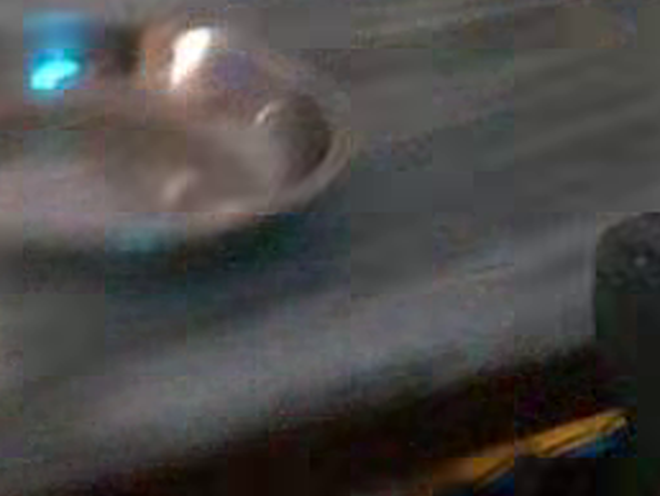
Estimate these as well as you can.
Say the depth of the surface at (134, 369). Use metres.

0.243

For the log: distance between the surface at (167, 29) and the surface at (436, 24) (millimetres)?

181

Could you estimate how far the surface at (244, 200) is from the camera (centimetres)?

31.8

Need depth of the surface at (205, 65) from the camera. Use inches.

14.3

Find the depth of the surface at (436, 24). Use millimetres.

505

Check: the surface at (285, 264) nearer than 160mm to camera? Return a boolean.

False

